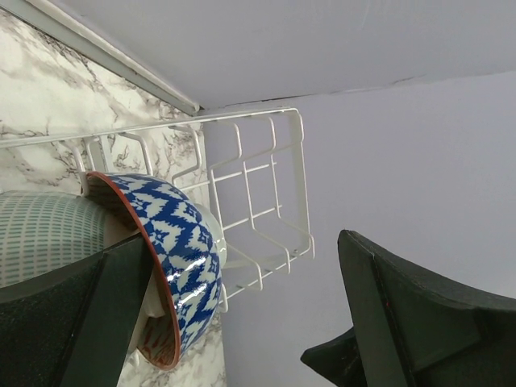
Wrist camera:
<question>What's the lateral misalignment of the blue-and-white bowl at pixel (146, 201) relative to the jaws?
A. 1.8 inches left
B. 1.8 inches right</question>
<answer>A</answer>
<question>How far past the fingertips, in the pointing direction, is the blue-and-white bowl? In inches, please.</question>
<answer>0.5 inches</answer>
